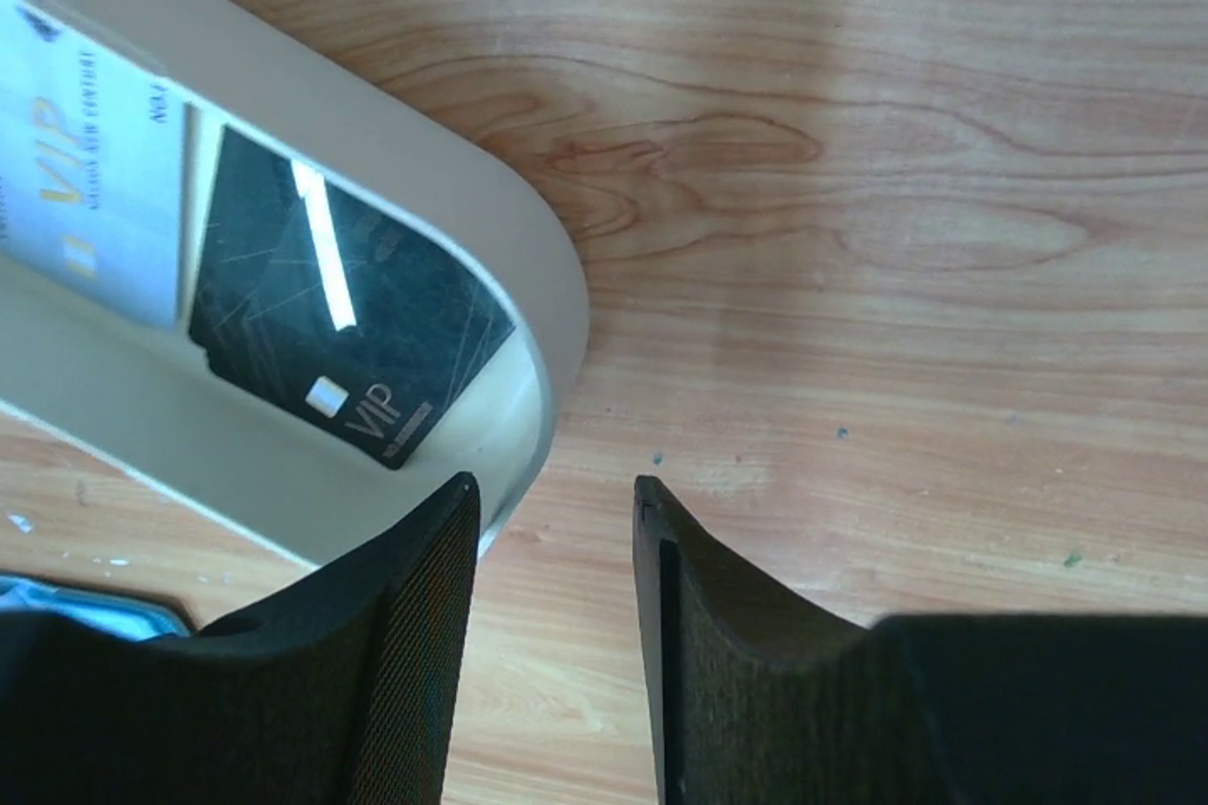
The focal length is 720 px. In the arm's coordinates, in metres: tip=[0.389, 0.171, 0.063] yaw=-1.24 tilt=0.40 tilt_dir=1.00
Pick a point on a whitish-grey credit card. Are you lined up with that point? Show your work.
Whitish-grey credit card: at (61, 118)
Going straight down, the gripper lands at: (600, 398)
Gap right in the picture ≈ -0.121 m
Gap up in the picture ≈ 0.065 m
Picture right, in the arm's axes = (cos(yaw), sin(yaw)) = (cos(-1.24), sin(-1.24)) = (0.325, -0.946)
Picture up, in the arm's axes = (-sin(yaw), cos(yaw)) = (0.946, 0.325)
Move = gap right × picture right + gap up × picture up = -0.121 × (0.325, -0.946) + 0.065 × (0.946, 0.325) = (0.022, 0.136) m
Goal = tip + move = (0.389, 0.171) + (0.022, 0.136) = (0.411, 0.307) m
Distance to move = √(0.022² + 0.136²) = 0.138 m
Lined up (within 0.02 m)? 0.138 ≥ 0.02, so no
